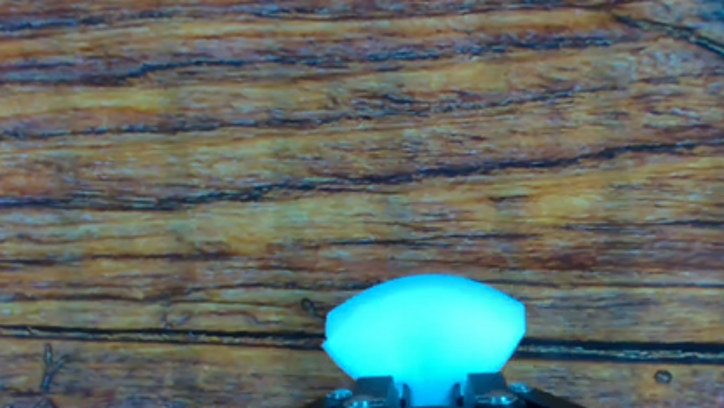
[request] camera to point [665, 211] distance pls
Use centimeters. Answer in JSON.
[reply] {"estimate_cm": 27.5}
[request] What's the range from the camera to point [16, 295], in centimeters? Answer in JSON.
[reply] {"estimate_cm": 30.2}
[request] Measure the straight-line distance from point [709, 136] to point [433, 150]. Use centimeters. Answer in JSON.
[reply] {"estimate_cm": 9.9}
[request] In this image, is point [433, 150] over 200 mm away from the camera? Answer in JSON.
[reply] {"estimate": true}
